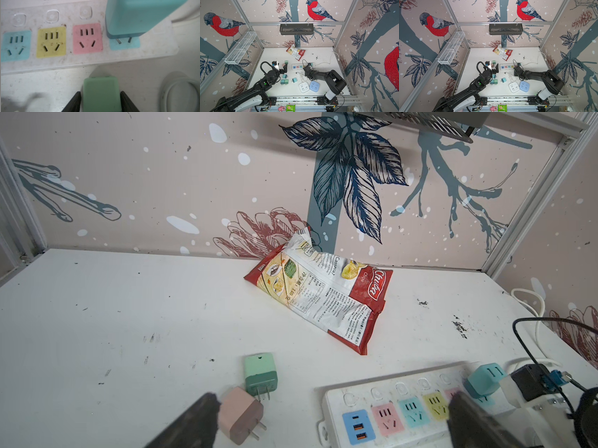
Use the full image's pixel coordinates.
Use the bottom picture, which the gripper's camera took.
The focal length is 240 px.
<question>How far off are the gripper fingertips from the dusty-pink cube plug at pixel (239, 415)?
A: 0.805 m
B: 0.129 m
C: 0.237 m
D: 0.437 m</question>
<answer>C</answer>
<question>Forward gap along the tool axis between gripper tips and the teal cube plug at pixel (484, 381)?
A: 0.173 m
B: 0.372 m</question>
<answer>A</answer>
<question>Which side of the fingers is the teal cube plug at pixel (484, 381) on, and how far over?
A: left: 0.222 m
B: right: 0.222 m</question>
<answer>B</answer>
